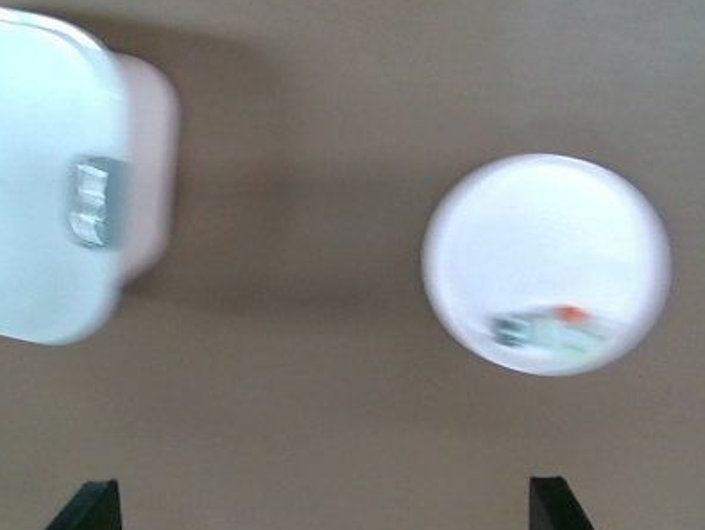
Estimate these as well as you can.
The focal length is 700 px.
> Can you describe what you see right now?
I see a plain brownish surface with a round white plate holding a small wrapped-looking item on the right, a pale rounded container-like object with a shiny silver patch on the left, and two dark gripper fingertips at the bottom edge.
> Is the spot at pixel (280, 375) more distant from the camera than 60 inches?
No.
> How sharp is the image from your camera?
Blurry, as if from motion.
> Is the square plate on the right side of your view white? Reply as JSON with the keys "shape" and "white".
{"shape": "round, not square", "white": true}
